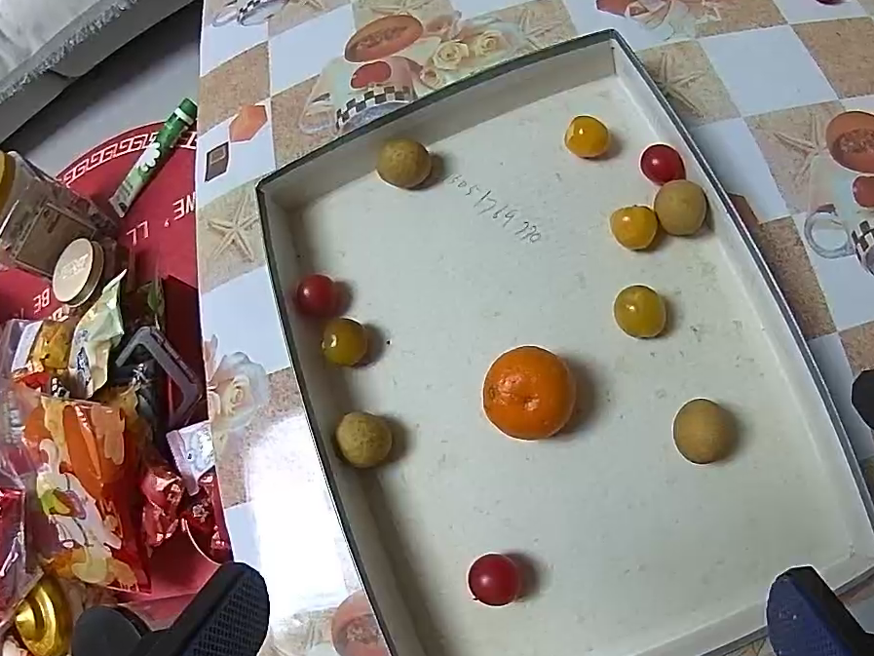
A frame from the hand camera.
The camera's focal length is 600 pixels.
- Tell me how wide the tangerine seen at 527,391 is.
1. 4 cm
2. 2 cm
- 1
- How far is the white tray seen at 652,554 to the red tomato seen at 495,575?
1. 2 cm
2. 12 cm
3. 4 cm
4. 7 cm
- 4
